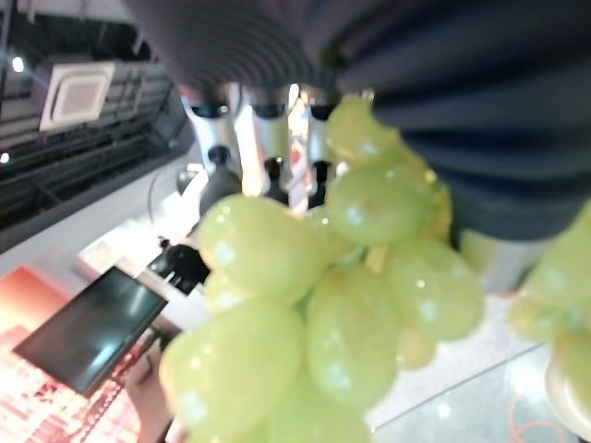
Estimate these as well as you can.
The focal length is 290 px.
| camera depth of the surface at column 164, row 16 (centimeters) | 6.9 |
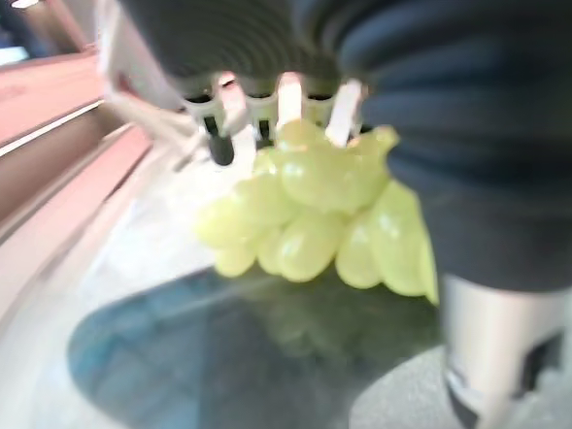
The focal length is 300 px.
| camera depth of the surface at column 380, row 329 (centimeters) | 11.5 |
